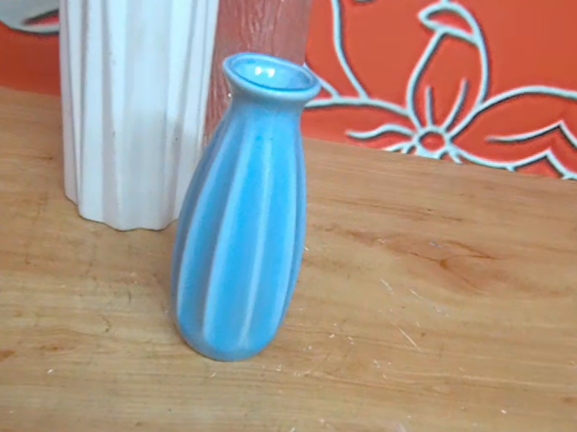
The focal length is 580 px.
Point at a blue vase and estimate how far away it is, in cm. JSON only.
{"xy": [238, 251], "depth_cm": 24.1}
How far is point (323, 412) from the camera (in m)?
0.266
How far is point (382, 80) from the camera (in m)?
0.502
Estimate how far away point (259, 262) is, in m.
0.244
